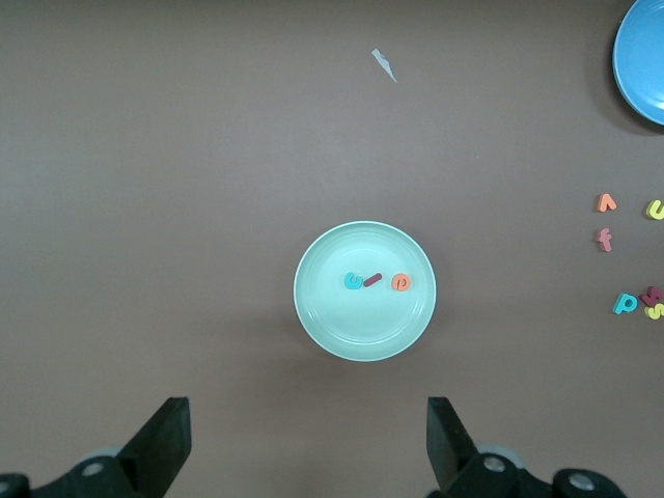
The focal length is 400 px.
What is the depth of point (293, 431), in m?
0.602
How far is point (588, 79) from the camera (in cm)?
55.3
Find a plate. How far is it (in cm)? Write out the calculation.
Position in the image: (369, 322)
Endpoints: (294, 291), (435, 291)
Apparent size = 435 - 294 = 141 px
Physical size ≈ 19.5 cm
Distance from the camera = focal length * physical size / apparent size = 400 * 19.5 / 141 = 55.3 cm
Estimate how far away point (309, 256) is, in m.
0.562
